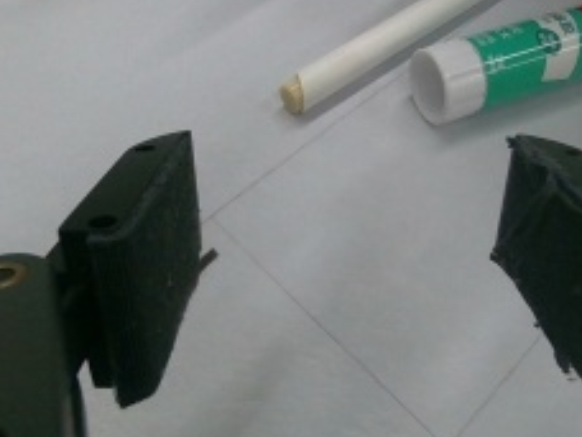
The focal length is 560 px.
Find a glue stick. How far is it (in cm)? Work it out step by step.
Position in the image: (491, 67)
Edges: (539, 18), (561, 86)
Span in the image = sqrt((561 - 539)^2 + (86 - 18)^2) = 71 px
True span: about 2.3 cm
Depth = focal length * true span / span in the image = 560 * 2.3 / 71 = 18.1 cm
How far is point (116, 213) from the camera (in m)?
0.08
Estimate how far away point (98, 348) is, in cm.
8.3
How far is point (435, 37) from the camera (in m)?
0.21
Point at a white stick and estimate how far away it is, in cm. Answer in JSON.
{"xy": [386, 39], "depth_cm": 19.7}
